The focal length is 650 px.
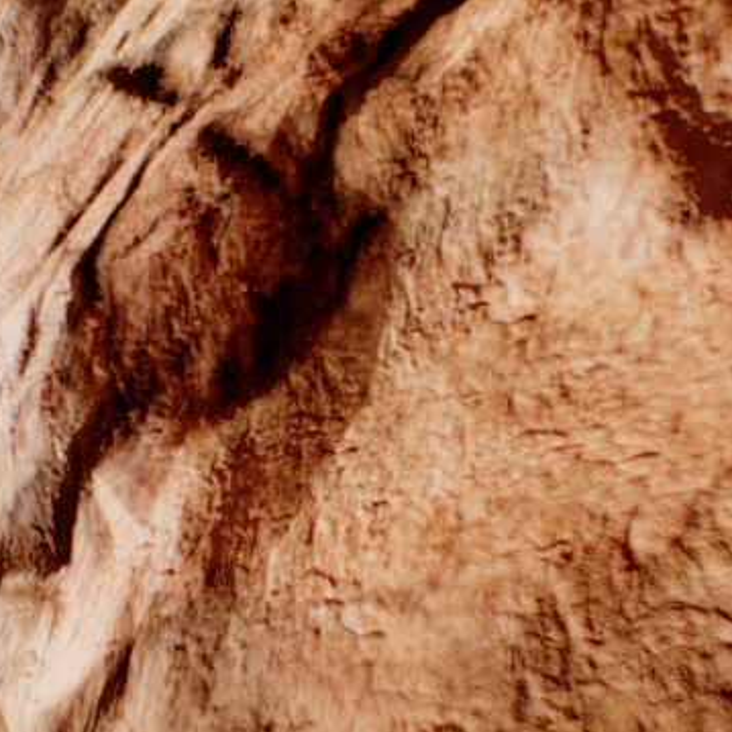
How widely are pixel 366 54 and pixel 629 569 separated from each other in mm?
3010

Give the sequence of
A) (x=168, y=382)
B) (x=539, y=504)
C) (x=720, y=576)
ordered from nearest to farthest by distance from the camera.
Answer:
(x=720, y=576) → (x=539, y=504) → (x=168, y=382)

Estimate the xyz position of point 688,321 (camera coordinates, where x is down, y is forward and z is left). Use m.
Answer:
(-0.13, 2.28, -1.05)

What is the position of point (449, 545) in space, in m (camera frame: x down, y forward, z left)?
(0.59, 2.10, -0.27)

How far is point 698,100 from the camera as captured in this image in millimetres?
2656

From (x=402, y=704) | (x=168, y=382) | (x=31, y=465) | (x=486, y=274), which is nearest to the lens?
(x=402, y=704)

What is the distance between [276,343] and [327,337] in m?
0.26

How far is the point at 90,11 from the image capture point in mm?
7487

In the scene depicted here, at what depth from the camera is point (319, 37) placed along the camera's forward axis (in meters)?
4.01

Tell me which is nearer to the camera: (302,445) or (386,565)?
(386,565)

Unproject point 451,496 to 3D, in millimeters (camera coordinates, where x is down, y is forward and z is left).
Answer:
(467, 2274, -294)

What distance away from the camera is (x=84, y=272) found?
12.2 feet

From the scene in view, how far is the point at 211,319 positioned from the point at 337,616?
1785 mm

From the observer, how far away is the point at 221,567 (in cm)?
257

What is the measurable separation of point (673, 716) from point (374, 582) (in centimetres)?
97

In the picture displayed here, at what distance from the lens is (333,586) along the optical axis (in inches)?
87.7

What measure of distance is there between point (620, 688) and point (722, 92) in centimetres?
215

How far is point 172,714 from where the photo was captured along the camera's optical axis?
7.16 ft

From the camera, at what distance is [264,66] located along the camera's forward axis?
4.27 meters

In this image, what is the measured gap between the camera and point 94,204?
181 inches

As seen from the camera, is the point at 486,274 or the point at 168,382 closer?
the point at 486,274

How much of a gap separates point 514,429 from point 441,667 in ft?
3.01

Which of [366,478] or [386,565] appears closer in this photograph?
[386,565]
